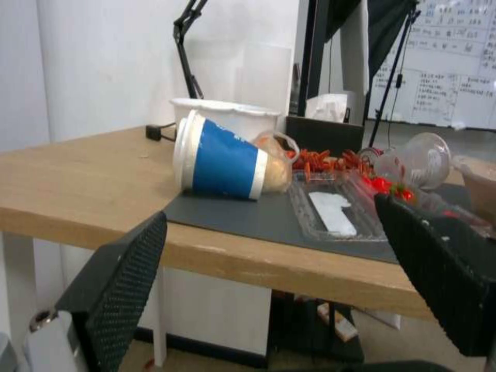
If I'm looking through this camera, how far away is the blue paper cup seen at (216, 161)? roughly 33.0 centimeters
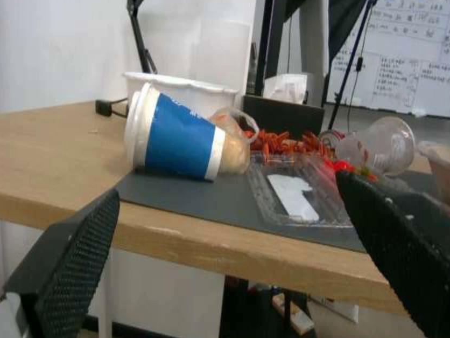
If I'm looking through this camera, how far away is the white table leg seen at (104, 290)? roughly 93.4 centimeters
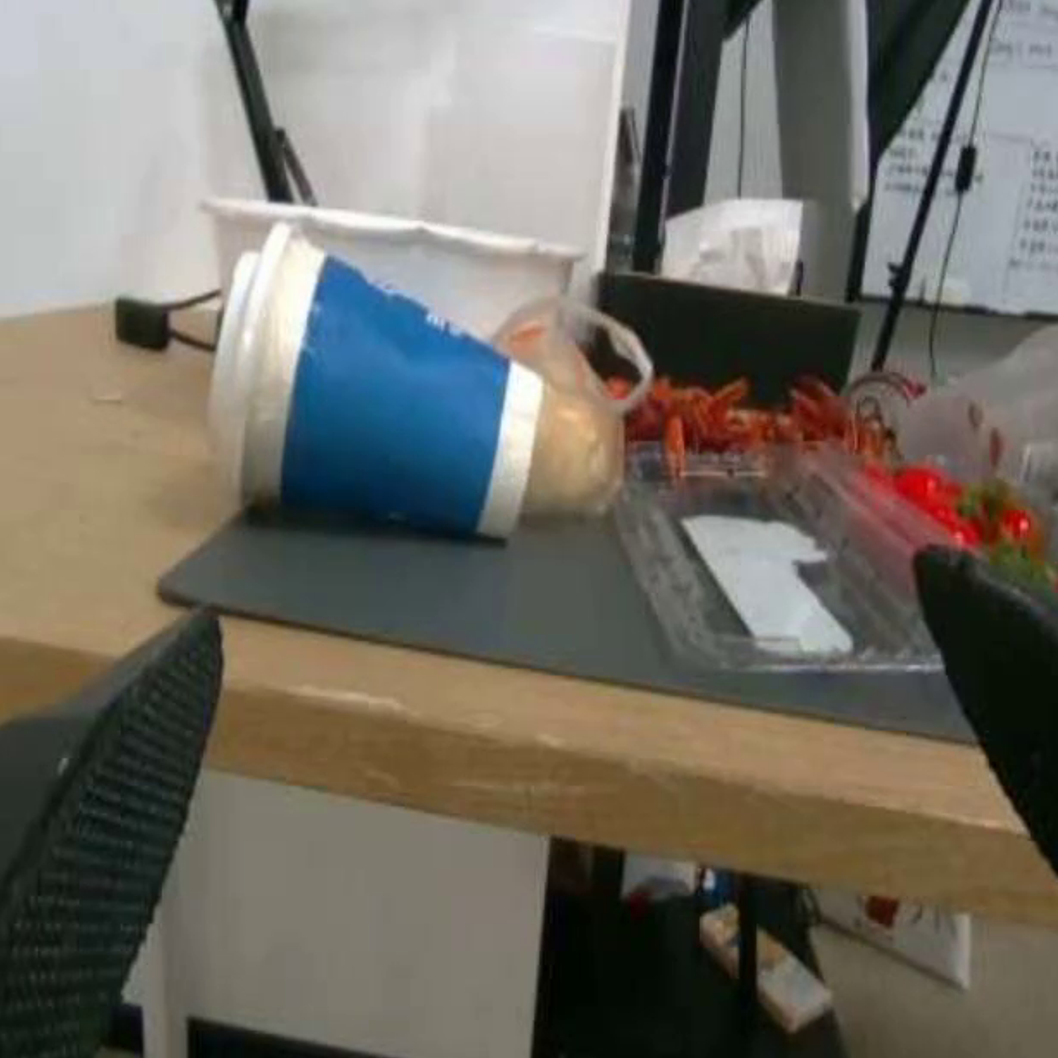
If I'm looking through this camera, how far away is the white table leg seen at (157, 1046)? roughly 96.8 centimeters
